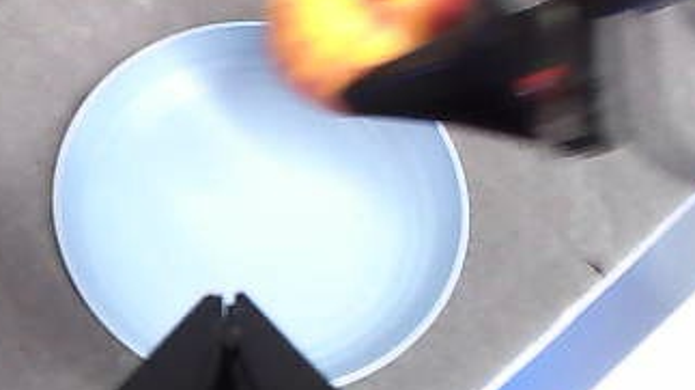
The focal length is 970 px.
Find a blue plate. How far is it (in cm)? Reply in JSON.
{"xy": [205, 182], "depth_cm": 49.0}
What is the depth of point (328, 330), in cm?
45.5
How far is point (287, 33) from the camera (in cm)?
34.9
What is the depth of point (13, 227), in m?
0.477
